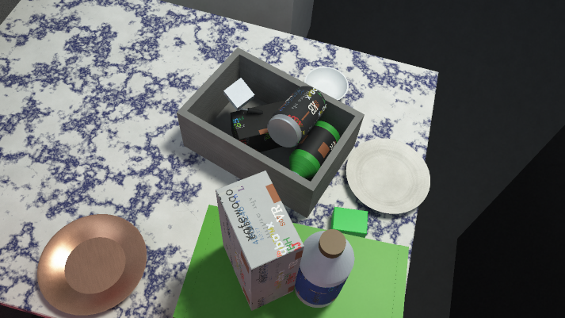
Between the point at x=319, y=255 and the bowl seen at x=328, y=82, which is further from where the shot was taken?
It's the bowl seen at x=328, y=82.
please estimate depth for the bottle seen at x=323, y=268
I'd estimate 23.0 in.
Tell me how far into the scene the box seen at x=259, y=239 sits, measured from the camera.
About 21.6 in.
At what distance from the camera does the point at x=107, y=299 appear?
Close to 35.1 in.
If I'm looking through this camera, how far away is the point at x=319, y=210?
About 39.6 in from the camera.
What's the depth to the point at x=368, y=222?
Around 39.3 in.
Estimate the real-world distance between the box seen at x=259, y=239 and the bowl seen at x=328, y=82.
I'd say 26.9 in.
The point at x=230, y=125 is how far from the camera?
It's roughly 43.0 in from the lens.
